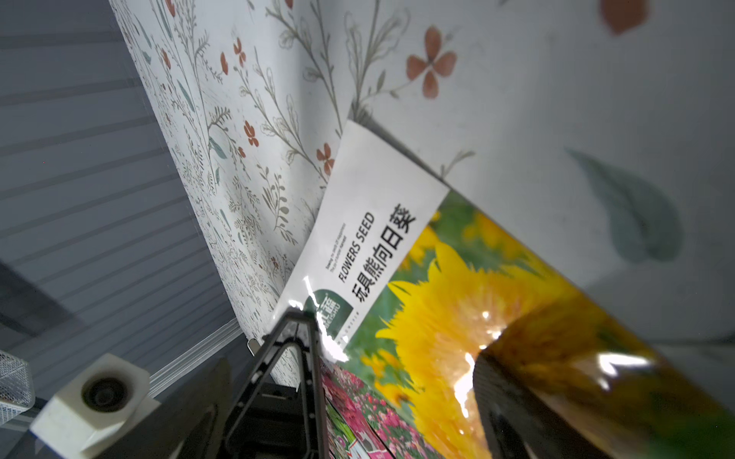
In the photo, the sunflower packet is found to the right of the gripper.
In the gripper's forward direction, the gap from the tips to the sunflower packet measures 0.9 inches.
